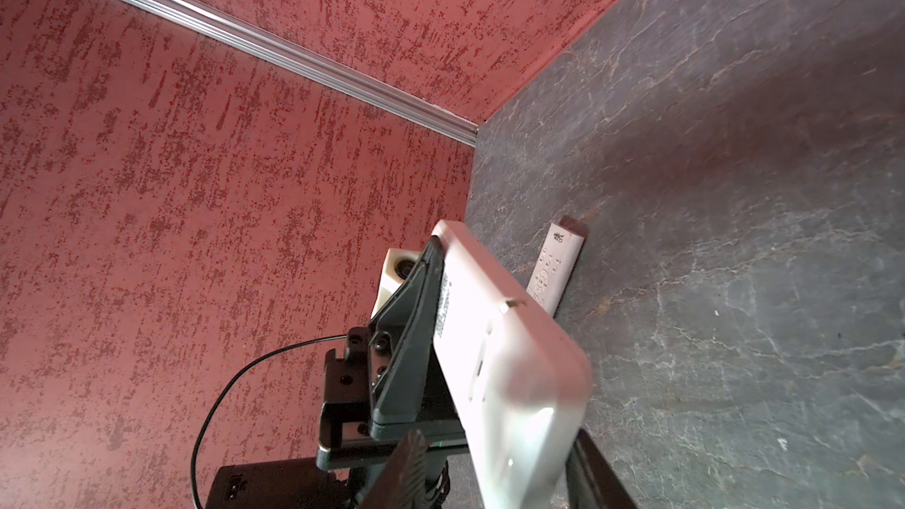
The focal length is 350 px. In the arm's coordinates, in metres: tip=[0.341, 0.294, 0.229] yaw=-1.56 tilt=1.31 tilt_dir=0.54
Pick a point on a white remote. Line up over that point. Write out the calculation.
White remote: pixel (560, 251)
Where the gripper would land: (514, 449)
Gap right in the image ≈ -0.176 m (measured parallel to the ground, though from here the point appears right of the landing spot)
Gap up in the image ≈ 0.194 m
Image right, in the arm's axes = (cos(yaw), sin(yaw)) = (cos(-1.56), sin(-1.56)) = (0.011, -1.000)
Image up, in the arm's axes = (-sin(yaw), cos(yaw)) = (1.000, 0.011)
Move = gap right × image right + gap up × image up = -0.176 × (0.011, -1.000) + 0.194 × (1.000, 0.011) = (0.192, 0.178) m
Target = tip + move = (0.341, 0.294) + (0.192, 0.178) = (0.533, 0.472) m
Length of the move = √(0.192² + 0.178²) = 0.262 m
Already lined up (within 0.02 m)? 0.262 ≥ 0.02, so no
